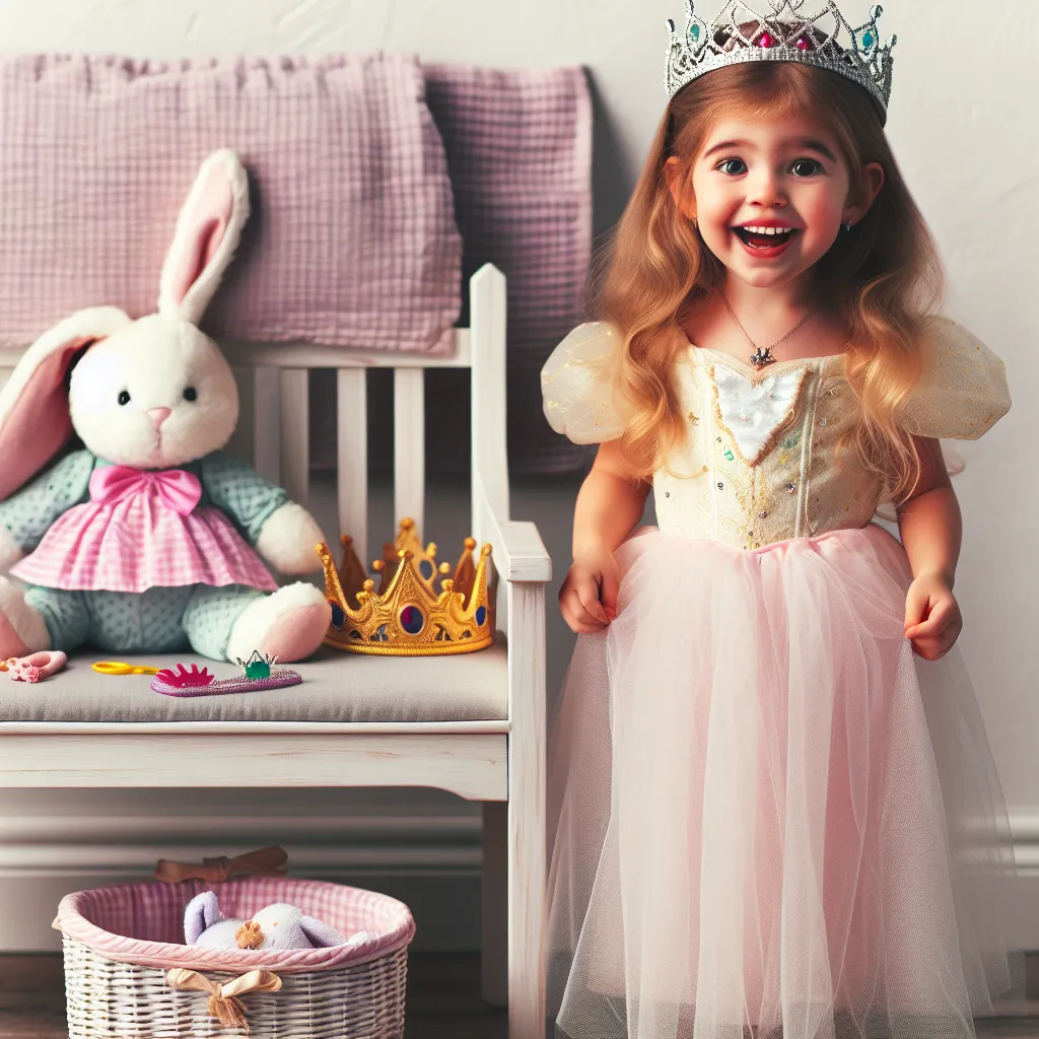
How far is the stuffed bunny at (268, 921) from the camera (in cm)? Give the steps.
Edge pixels: (183, 919), (370, 935)
True size ≈ 13.7 cm
Size in pixels = sqrt((370 - 183)^2 + (935 - 919)^2) = 188 px
Focal length ≈ 2870 px
Depth = focal length * true size / size in pixels = 2870 * 13.7 / 188 = 209.1 cm
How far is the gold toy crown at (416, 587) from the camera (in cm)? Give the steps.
Edge pixels: (325, 587), (488, 587)
True size ≈ 12.3 cm
Size in pixels = 488 - 325 = 163 px
Depth = focal length * true size / size in pixels = 2870 * 12.3 / 163 = 216.6 cm
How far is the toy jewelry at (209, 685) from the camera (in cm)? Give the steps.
Edge pixels: (151, 688), (299, 673)
True size ≈ 10.7 cm
Size in pixels = sqrt((299 - 151)^2 + (688 - 673)^2) = 149 px
Depth = focal length * true size / size in pixels = 2870 * 10.7 / 149 = 206.1 cm
